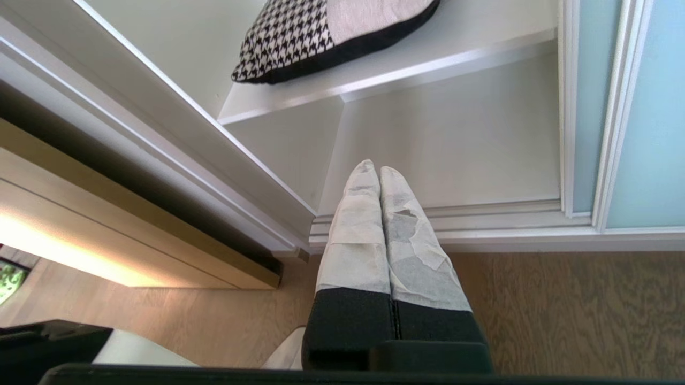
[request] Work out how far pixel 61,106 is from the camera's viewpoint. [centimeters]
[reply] Somewhere near 60.8 centimeters.
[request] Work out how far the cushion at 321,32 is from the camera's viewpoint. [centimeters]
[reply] Somewhere near 56.9 centimeters.
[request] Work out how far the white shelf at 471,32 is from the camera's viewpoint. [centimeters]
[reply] Somewhere near 52.7 centimeters.
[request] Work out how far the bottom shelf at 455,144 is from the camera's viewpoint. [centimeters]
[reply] Somewhere near 99.6 centimeters.
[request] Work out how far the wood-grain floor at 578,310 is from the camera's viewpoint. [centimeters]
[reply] Somewhere near 75.2 centimeters.
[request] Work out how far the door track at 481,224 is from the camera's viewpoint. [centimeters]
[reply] Somewhere near 85.4 centimeters.
